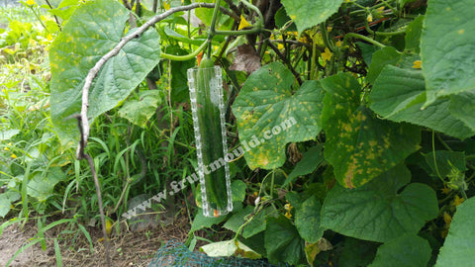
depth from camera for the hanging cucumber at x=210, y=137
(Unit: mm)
726
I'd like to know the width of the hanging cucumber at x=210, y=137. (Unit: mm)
38
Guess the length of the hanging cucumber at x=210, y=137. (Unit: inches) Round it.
8
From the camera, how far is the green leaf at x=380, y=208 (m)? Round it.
0.75
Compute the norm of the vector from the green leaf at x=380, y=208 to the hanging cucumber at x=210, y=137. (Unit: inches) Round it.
10
